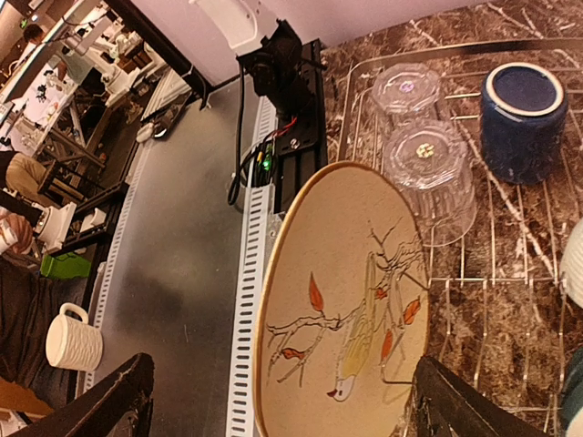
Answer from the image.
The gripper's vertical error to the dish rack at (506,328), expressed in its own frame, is 9.5 cm down.
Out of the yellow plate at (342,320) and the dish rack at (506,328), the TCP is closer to the yellow plate.
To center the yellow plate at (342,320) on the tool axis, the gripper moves 3.6 cm right and 4.6 cm down.
